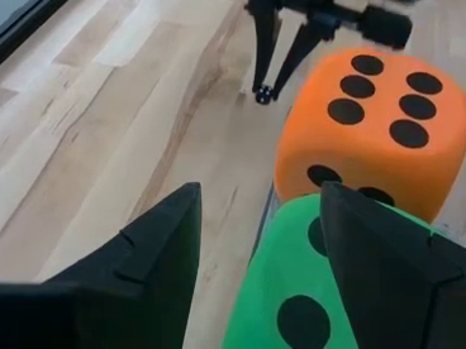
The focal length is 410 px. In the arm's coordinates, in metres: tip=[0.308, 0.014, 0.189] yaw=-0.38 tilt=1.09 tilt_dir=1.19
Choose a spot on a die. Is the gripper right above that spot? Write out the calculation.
Die: at (379, 123)
Spot straight below the gripper: (255, 268)
Error right in the image ≈ 0.059 m
Error up in the image ≈ 0.066 m
Image right, in the arm's axes = (cos(yaw), sin(yaw)) = (cos(-0.38), sin(-0.38)) = (0.929, -0.371)
Image up, in the arm's axes = (-sin(yaw), cos(yaw)) = (0.371, 0.929)
Move = error right × image right + error up × image up = 0.059 × (0.929, -0.371) + 0.066 × (0.371, 0.929) = (0.079, 0.039) m
New position = tip + move = (0.308, 0.014) + (0.079, 0.039) = (0.387, 0.053) m
Length of the move = √(0.079² + 0.039²) = 0.088 m
Lined up (within 0.02 m)? 0.088 ≥ 0.02, so no
